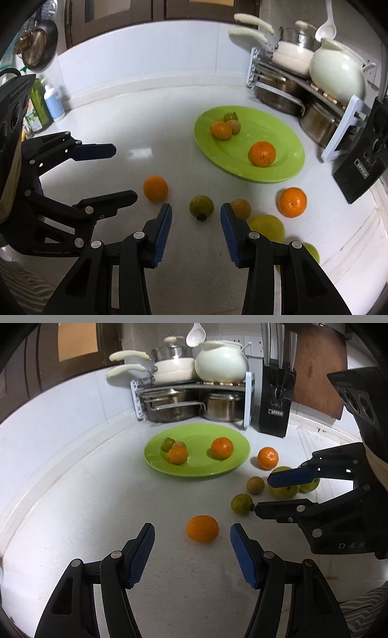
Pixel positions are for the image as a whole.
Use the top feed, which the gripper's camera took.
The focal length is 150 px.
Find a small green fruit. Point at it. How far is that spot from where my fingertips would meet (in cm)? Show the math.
Where the fingertips would meet: pixel (197, 207), depth ≈ 12.9 cm
Small green fruit: pixel (201, 207), depth ≈ 16.1 cm
Ahead = object depth − fingertip depth = 16.1 − 12.9 = 3.2 cm
Right of the fingertips ≈ 0.5 cm
Down from the fingertips ≈ 0.9 cm
Total distance = √(ahead² + right² + down²) = √(3.2² + 0.5² + 0.9²) = 3.4 cm
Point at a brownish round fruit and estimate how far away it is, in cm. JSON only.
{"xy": [241, 208], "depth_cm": 16.2}
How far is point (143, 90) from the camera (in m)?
0.448
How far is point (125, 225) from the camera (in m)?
0.162
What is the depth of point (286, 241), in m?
0.149
